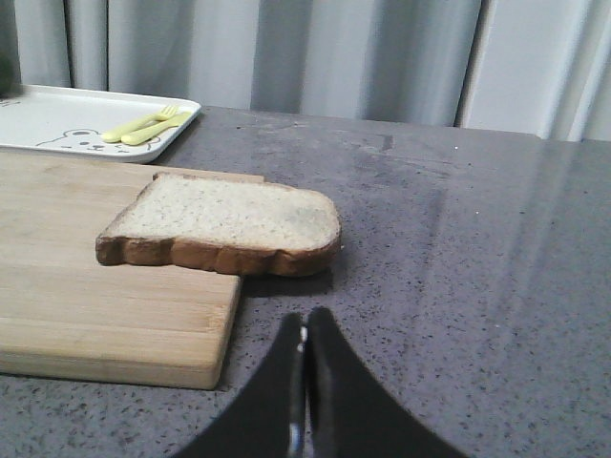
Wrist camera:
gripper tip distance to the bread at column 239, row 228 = 0.179 meters.
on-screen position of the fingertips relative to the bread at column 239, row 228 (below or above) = Below.
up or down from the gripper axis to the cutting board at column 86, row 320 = Down.
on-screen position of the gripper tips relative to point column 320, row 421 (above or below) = Above.
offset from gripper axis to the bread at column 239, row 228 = Left 0.043 meters; down 0.036 meters.
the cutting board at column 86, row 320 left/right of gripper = Left.
